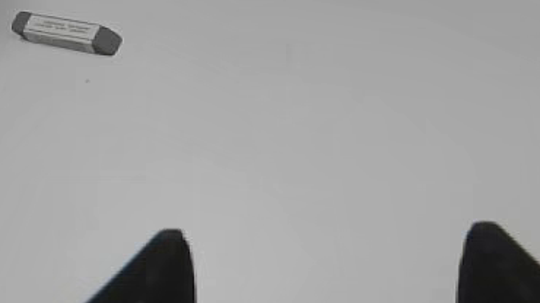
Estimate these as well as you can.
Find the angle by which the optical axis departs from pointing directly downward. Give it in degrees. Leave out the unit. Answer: 30
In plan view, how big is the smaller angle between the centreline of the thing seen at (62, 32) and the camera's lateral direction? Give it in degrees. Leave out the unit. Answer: 16
